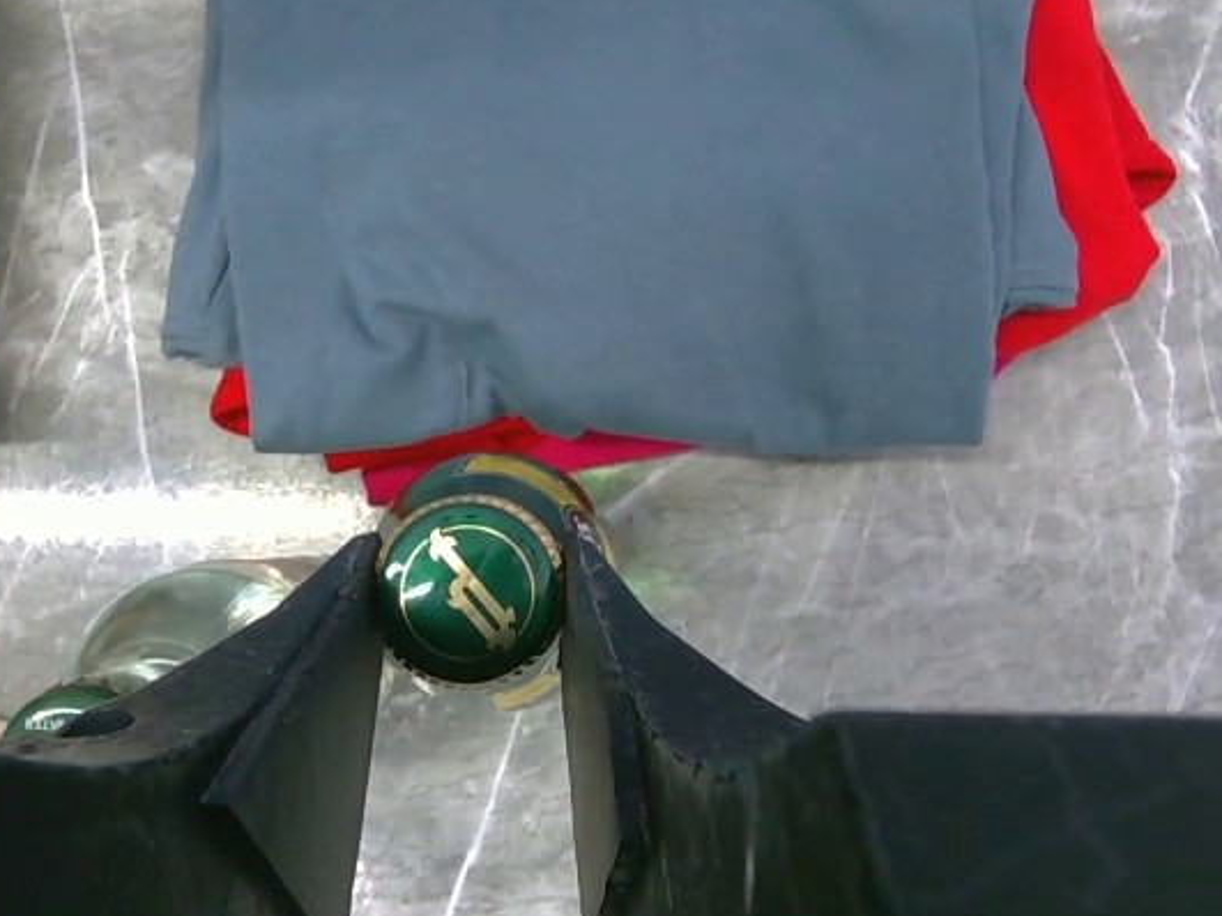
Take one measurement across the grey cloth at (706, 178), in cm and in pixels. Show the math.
True size ≈ 27.0 cm
Opposite edges: (196, 178), (1050, 178)
Size in the image = 1050 - 196 = 854 px
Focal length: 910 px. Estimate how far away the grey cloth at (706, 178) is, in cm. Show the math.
Depth = focal length × true size / size in the image = 910 × 27.0 / 854 = 28.8 cm
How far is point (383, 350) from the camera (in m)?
0.269
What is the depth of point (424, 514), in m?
0.137
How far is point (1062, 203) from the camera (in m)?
0.274
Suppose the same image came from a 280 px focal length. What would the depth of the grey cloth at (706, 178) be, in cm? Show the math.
Depth = focal length × true size / size in the image = 280 × 27.0 / 854 = 8.9 cm
